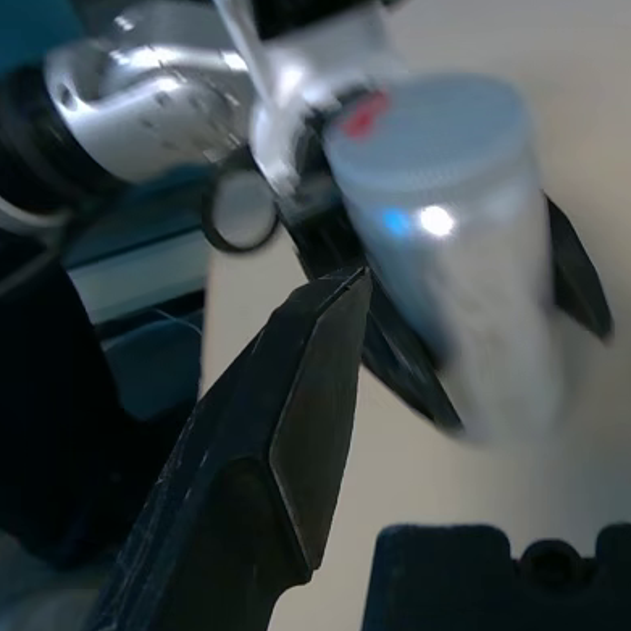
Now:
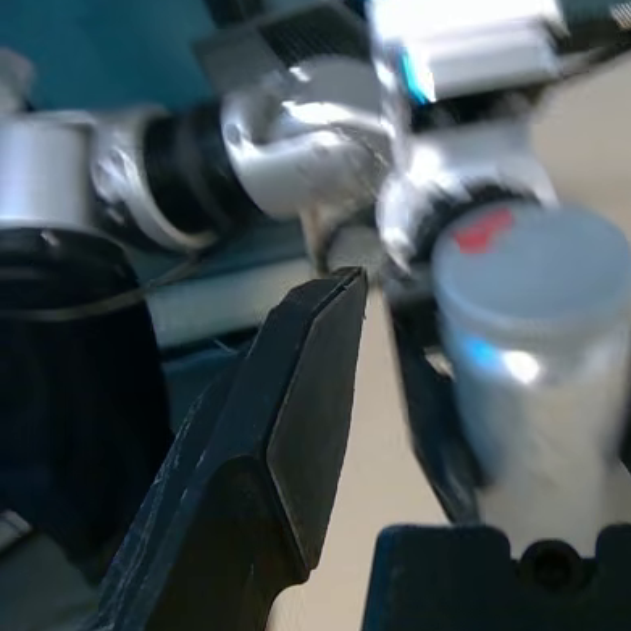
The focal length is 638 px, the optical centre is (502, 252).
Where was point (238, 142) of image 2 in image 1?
[69, 103]
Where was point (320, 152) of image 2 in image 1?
[162, 100]
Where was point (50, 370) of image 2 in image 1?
out of view
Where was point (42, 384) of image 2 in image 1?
out of view
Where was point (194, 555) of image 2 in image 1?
on the gripper
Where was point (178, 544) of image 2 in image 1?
on the gripper
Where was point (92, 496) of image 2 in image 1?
[39, 482]
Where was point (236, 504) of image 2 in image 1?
on the gripper
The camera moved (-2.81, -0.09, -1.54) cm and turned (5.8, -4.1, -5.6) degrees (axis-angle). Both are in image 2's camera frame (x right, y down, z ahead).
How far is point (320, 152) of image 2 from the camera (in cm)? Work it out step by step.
Same point in image 1: (162, 100)
Lens distortion: small
Corrected for the turn = (162, 100) rotated by (-5.8, 4.1, 5.6) degrees = (237, 142)
Disparity in x = 237 - 320 = -83 px
Pixels from centre = 237 - 502 = -265 px
Depth = (focal length · move right - pixels from centre · move ahead) / disparity = (638 · (-2.81) - (-265) · (-1.54)) / (-83) = (-1792.78 - 408.1) / (-83) = -2200.88 / (-83) = 26.5 cm
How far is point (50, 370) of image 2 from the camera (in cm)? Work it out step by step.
Same point in image 1: out of view, so can't triangulate
Estimated depth ≈ 83.8 cm
